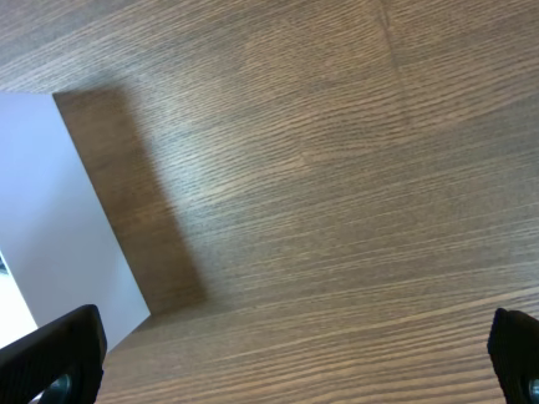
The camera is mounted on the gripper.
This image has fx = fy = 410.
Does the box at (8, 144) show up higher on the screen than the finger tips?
Yes.

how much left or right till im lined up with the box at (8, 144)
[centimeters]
Estimate: 19.1 centimeters to the left.

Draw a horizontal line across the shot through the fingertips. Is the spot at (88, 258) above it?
Yes.

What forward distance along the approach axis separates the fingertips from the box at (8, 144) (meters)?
0.167 meters from the fingertips.

